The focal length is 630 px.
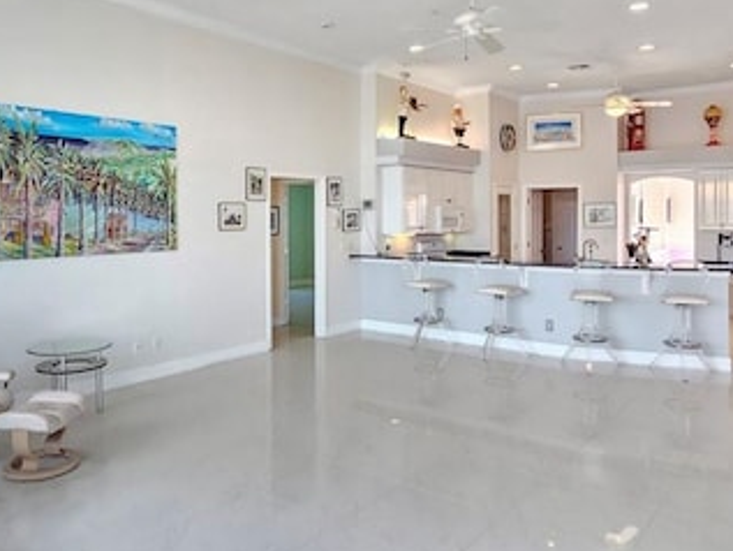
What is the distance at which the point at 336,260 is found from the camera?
860cm

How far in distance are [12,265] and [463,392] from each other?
13.4 ft

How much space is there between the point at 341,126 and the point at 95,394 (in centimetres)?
479

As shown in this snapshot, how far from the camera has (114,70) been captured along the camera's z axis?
18.7 feet

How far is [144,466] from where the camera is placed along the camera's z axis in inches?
162

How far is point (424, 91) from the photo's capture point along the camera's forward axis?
988cm

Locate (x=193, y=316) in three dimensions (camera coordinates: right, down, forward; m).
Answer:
(-1.85, 0.42, 6.64)

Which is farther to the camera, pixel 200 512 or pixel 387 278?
pixel 387 278

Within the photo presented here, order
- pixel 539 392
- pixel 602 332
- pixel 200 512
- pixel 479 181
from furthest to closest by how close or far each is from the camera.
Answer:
pixel 479 181 → pixel 602 332 → pixel 539 392 → pixel 200 512

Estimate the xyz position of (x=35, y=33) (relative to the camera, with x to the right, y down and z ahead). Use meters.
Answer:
(-2.80, -2.04, 5.12)

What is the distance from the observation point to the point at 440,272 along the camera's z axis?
8.40 meters

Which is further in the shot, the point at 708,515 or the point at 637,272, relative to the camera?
the point at 637,272

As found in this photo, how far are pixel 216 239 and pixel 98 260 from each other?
4.64 ft

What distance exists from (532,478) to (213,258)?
13.6 ft

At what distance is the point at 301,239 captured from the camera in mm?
12534

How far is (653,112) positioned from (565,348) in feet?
18.0

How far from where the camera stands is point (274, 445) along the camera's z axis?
4.51 meters

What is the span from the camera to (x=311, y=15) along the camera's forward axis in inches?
249

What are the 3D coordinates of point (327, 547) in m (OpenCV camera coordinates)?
(-0.20, 1.32, 3.15)

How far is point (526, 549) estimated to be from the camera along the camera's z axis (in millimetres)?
3173

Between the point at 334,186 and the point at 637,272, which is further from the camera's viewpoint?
the point at 334,186

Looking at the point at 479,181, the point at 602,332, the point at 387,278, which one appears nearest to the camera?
the point at 602,332

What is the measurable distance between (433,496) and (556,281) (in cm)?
439
